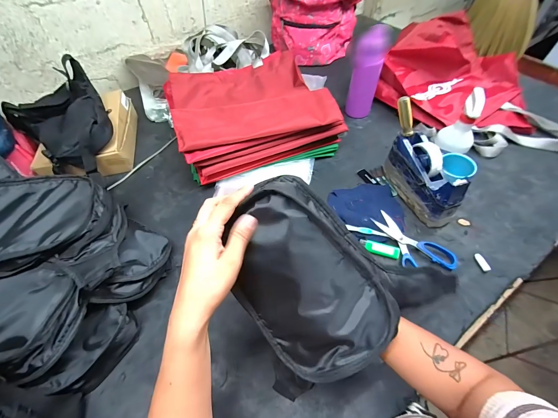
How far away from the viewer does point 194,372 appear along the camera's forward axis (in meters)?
0.238

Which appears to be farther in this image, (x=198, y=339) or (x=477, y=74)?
(x=477, y=74)

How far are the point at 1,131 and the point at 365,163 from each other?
34.24 inches

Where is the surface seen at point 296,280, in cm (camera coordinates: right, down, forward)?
(2.0, 7.9, 28.1)

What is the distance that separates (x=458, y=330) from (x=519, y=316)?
1199mm

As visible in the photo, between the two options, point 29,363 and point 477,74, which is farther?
point 477,74

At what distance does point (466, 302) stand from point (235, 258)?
1.491 feet

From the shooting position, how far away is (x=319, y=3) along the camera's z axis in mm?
846

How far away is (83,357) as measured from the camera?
40.5 cm

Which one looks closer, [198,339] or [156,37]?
[198,339]

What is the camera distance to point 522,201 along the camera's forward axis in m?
0.569

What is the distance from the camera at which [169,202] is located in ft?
2.086

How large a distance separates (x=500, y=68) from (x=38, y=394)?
143.5 centimetres

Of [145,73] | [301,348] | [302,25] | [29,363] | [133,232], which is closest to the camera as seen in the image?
[301,348]

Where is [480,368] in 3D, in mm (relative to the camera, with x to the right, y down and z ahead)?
(231, 184, 290)

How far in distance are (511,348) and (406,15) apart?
1.754 m

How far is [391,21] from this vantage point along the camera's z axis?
1384 mm

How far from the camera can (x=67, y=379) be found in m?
0.374

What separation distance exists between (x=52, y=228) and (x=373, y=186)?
65.6 centimetres

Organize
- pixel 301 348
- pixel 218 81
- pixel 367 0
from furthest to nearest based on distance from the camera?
pixel 367 0
pixel 218 81
pixel 301 348

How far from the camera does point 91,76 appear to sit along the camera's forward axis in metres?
0.911

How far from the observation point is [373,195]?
60.7cm

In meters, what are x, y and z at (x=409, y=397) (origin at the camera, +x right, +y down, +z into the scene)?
(0.196, 0.283, 0.379)
